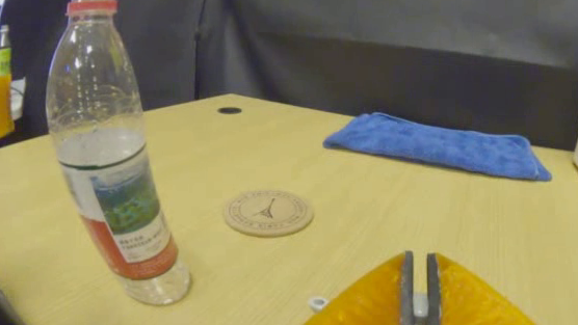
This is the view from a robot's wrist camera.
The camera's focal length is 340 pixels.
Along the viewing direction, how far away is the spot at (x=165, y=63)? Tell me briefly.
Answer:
Depth: 36.8 inches.
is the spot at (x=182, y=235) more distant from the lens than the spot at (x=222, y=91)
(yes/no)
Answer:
no
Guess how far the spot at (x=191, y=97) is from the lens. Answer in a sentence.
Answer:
Its depth is about 40.2 inches.
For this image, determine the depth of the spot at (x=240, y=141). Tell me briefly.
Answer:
About 22.4 inches from the camera.
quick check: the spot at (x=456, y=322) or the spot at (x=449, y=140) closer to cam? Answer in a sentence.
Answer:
The spot at (x=456, y=322) is closest.
